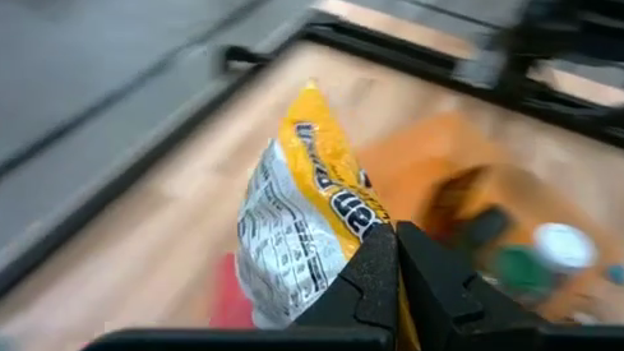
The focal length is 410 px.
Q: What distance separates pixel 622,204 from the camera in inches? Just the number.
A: 20.0
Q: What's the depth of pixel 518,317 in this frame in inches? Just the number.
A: 2.3
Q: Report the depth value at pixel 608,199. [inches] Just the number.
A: 20.2
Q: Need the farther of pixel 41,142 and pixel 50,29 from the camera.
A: pixel 50,29
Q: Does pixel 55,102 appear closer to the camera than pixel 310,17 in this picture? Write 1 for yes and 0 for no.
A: 0
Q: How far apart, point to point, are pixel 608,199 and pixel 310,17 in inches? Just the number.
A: 22.5
